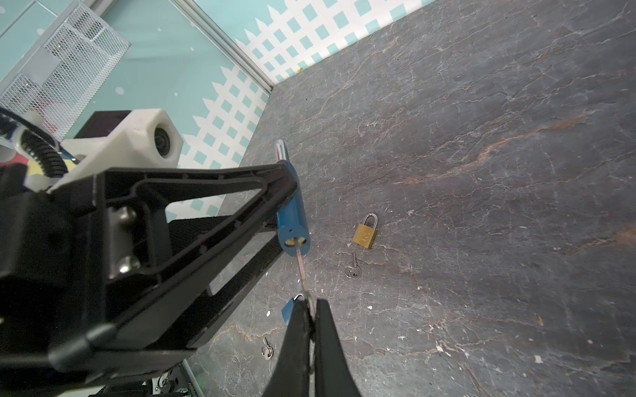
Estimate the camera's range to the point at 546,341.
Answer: 160 mm
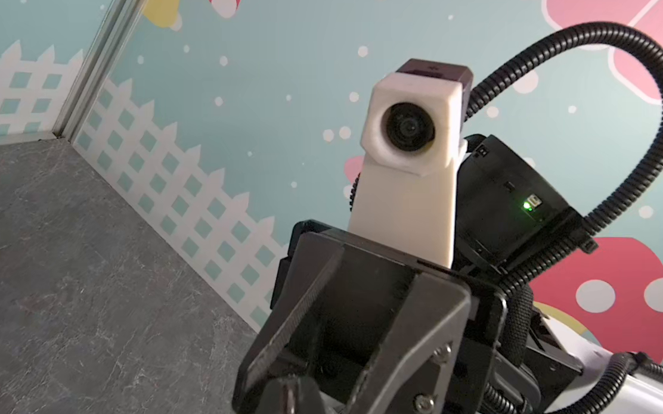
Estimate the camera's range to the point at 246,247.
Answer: 723 mm
